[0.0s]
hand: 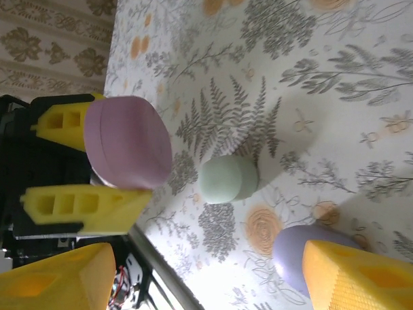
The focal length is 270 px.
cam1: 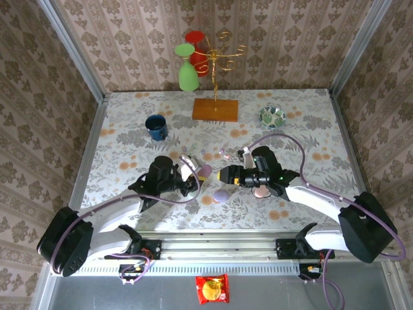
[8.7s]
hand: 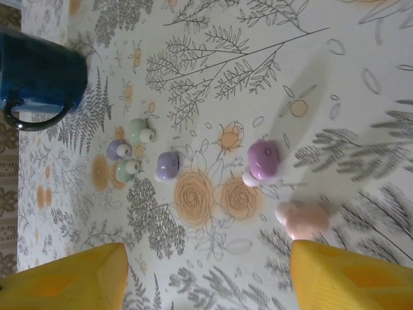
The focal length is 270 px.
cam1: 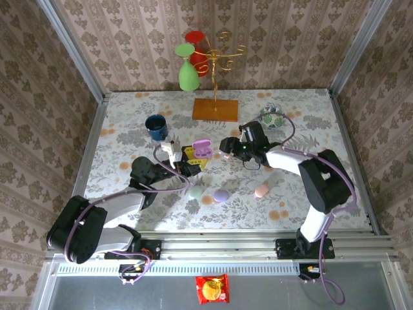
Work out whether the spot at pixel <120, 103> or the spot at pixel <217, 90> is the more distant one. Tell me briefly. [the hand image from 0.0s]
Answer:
The farther one is the spot at pixel <217, 90>.
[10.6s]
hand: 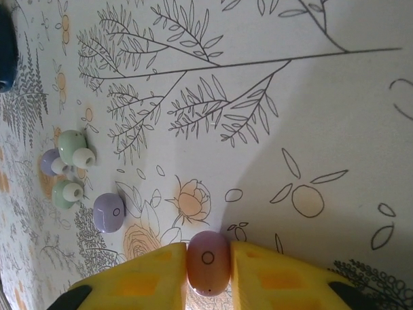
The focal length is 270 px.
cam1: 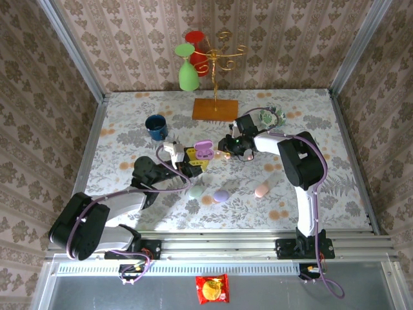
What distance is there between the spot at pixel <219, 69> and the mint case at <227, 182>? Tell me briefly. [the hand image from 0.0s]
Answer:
Close to 12.6 centimeters.
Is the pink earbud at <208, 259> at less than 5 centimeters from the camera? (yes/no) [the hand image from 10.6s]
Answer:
no
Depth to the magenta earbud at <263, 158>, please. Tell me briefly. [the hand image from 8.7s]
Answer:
Close to 14.2 centimeters.
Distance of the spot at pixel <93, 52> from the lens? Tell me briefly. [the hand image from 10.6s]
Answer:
I'd say 14.1 centimeters.
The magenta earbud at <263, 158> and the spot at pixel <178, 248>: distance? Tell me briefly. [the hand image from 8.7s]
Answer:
Approximately 10.9 centimeters.
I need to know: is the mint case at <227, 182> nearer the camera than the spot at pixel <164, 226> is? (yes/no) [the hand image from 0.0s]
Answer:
yes
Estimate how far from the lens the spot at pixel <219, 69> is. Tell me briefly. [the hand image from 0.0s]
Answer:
I'd say 27.9 centimeters.
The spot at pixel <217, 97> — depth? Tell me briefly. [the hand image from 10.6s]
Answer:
Estimated at 9.0 centimeters.
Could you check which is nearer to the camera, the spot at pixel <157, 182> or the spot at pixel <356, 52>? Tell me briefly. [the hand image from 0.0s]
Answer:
The spot at pixel <157, 182>.
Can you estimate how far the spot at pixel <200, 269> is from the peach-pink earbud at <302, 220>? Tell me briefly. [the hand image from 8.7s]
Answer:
My estimate is 9.2 centimeters.
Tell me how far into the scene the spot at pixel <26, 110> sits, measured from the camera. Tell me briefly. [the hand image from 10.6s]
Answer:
Its depth is about 24.1 centimeters.
